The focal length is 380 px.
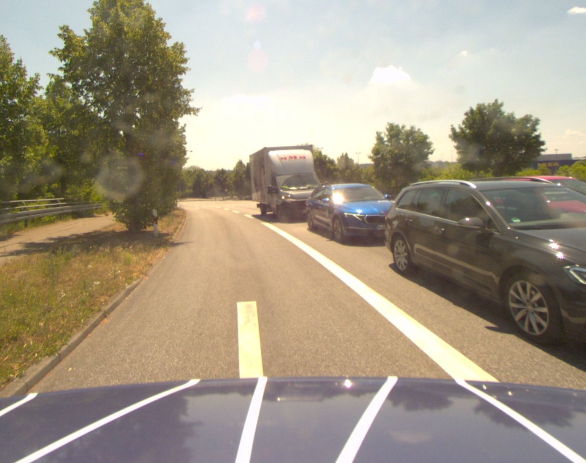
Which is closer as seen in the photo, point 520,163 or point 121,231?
point 121,231

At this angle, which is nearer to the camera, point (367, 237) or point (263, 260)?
point (263, 260)

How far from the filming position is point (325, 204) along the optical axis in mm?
10437

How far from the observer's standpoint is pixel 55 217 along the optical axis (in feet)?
58.5

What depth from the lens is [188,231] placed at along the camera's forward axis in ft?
49.0

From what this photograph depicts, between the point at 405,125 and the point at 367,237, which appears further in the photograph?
the point at 405,125

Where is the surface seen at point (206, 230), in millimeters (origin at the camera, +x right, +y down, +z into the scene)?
(-3485, -65, 15012)

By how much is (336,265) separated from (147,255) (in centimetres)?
427

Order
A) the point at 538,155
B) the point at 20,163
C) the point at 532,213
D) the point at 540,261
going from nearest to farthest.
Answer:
the point at 540,261 → the point at 532,213 → the point at 20,163 → the point at 538,155

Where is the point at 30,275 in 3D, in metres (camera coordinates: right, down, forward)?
(-4.56, 0.77, 6.43)

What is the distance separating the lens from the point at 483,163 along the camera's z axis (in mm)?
35812

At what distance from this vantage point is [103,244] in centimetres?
1065

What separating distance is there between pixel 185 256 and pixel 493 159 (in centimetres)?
3298

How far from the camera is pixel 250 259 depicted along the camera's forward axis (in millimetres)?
8837

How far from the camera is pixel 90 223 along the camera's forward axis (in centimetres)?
1785

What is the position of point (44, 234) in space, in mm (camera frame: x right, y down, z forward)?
(-9210, 130, 13536)

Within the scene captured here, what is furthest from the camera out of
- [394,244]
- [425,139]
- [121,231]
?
[425,139]

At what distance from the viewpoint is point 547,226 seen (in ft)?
16.8

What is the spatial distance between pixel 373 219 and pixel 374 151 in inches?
1535

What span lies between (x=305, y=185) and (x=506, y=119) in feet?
80.0

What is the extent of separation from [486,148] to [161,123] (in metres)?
31.0

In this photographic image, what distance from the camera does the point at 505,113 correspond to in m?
35.2

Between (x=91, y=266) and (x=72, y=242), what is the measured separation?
4261 mm
